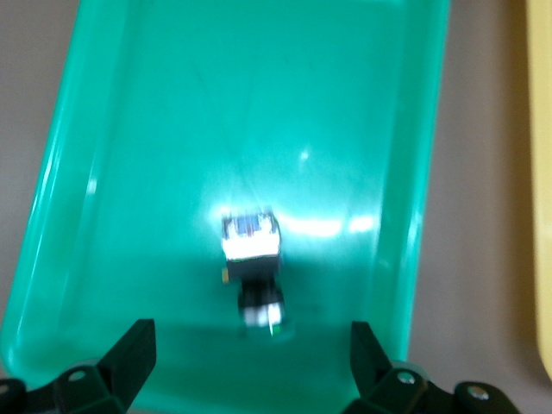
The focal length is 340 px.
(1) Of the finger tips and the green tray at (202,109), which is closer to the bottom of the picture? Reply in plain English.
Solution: The finger tips are closer to the bottom edge than the green tray at (202,109).
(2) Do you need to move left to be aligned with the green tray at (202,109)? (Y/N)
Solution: Y
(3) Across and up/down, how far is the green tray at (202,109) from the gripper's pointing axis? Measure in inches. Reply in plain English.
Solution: Aligning the claw with the green tray at (202,109) in the tool frame takes 1.8 inches left and 4.8 inches up.
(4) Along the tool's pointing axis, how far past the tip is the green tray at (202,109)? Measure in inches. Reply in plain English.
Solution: The approach depth from the fingertips to the green tray at (202,109) is about 3.9 inches.
